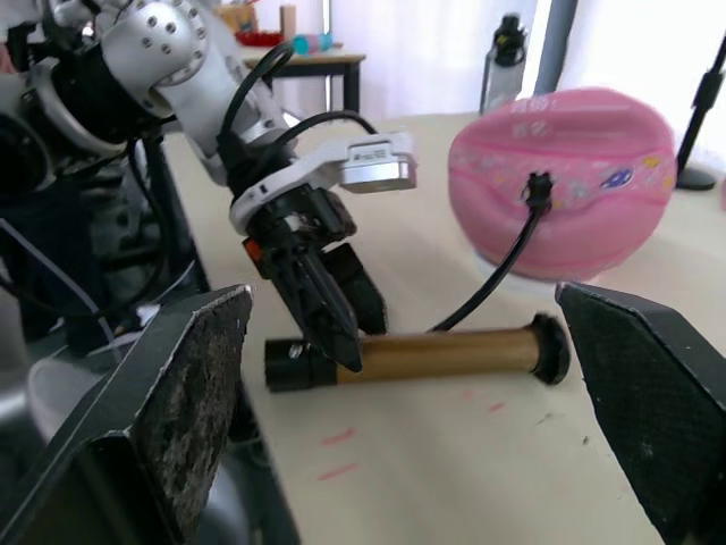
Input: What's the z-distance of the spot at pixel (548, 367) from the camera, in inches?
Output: 10.8 in
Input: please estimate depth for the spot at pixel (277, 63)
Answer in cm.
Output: 25.6 cm
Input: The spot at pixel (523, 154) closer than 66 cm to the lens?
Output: yes
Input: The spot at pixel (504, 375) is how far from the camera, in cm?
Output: 28.4 cm
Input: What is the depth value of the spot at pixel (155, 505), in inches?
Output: 2.4 in
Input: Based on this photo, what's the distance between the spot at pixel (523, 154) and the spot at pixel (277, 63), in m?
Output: 0.222 m
